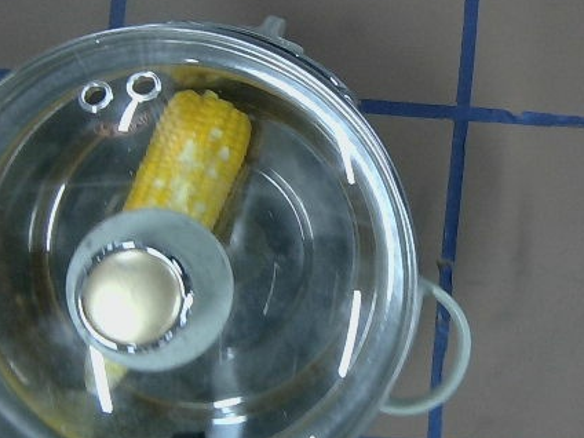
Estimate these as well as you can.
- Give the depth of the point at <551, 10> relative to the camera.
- 42.7 cm
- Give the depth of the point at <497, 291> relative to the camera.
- 43.9 cm
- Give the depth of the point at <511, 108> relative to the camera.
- 43.2 cm
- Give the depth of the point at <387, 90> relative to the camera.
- 43.6 cm
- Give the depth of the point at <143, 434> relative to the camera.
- 35.5 cm
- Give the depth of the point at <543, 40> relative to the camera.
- 42.8 cm
